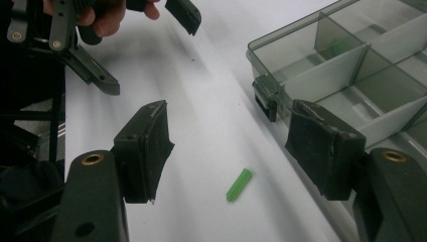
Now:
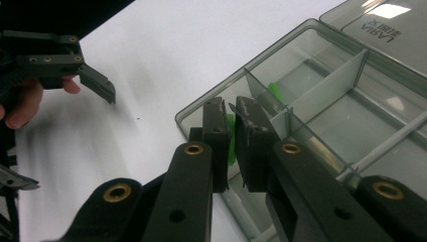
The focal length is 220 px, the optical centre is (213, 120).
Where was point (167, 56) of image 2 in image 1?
[226, 12]
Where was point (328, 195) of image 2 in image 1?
on the gripper
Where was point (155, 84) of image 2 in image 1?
[212, 34]
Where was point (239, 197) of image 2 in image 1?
hidden
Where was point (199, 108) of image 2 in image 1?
[270, 43]
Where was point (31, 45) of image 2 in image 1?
out of view
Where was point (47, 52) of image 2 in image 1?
out of view
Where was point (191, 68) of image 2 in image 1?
[251, 23]
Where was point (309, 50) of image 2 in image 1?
[378, 15]
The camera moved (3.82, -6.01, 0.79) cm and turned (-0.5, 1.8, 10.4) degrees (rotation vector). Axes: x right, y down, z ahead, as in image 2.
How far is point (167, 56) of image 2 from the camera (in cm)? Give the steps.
Match in image 1: (226, 12)
Lens distortion: small
With the camera's turn undone = (226, 12) rotated by (0.5, -1.8, -10.4) degrees = (199, 10)
Shift in y = 10 - 56 = -46 px
Pixels from centre = 10 - 120 = -110 px
Depth = (focal length * move down - pixels from centre * move ahead) / shift = (220 * (-6.01) - (-110) * 0.79) / (-46) = (-1322.2 - (-86.9)) / (-46) = -1235.3 / (-46) = 26.9 cm
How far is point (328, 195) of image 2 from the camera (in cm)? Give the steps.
Match in image 1: it moves with the camera, so can't triangulate
Depth by eye ≈ 5.3 cm
